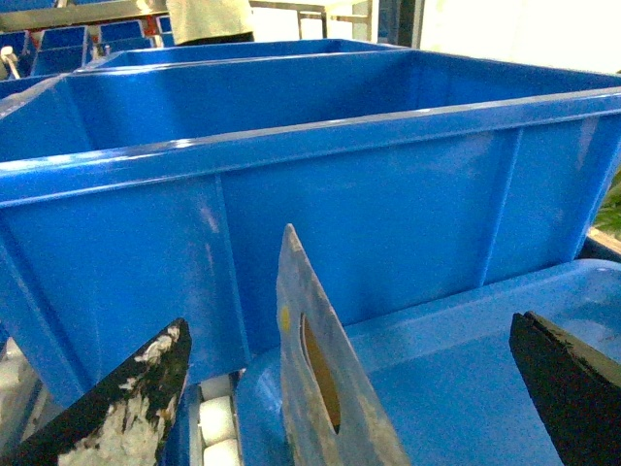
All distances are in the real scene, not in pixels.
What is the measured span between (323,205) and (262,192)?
0.127 feet

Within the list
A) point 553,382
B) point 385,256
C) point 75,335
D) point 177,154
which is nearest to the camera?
point 553,382

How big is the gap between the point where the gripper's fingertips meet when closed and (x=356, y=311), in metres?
0.19

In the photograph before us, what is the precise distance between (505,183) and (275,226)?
16.5 cm

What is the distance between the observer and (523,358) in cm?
9.9

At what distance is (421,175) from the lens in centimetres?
24.6

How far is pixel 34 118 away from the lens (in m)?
0.32

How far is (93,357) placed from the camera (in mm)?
228

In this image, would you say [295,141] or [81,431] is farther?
[295,141]

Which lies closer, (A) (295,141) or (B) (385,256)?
(A) (295,141)

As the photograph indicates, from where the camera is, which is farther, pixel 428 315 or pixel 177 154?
pixel 428 315

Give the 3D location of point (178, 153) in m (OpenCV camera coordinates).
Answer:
(-0.066, -0.040, 0.179)

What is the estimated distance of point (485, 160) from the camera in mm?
258

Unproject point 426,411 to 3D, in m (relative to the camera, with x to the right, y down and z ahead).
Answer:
(0.070, 0.114, 0.258)

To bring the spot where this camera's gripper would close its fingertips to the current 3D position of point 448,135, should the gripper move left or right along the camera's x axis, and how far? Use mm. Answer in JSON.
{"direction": "right", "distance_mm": 67}

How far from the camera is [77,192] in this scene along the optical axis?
0.561 feet

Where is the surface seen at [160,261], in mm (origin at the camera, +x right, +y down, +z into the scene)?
(-86, 11, 210)

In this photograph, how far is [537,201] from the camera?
0.985 ft

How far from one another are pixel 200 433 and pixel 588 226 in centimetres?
35.0

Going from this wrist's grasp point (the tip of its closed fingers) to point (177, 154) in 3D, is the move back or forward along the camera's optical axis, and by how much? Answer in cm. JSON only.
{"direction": "forward", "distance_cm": 7.9}

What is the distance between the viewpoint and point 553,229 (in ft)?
1.06

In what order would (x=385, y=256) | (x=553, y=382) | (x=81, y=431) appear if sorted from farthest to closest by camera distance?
(x=385, y=256), (x=553, y=382), (x=81, y=431)

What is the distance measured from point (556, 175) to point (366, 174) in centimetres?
16.5

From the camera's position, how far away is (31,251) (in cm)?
18.4

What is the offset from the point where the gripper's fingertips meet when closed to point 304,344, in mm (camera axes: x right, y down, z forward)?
(-15, 15, 42)

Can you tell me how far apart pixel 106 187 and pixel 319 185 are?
0.11 metres

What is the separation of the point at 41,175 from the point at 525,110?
26.6 centimetres
